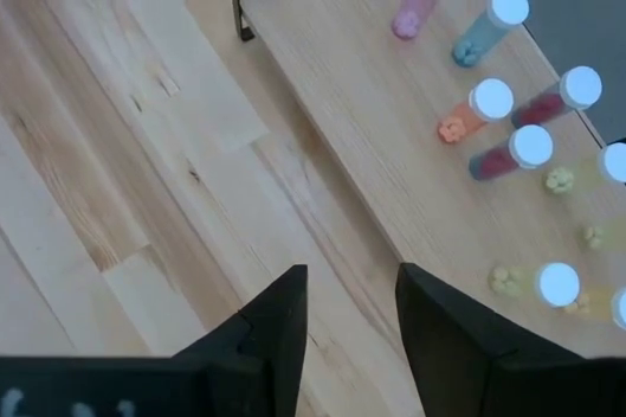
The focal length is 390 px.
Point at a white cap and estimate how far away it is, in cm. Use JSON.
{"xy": [579, 83], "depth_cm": 25.0}
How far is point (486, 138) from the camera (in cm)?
30.6
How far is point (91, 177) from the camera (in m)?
0.308
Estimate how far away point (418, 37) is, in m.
0.310
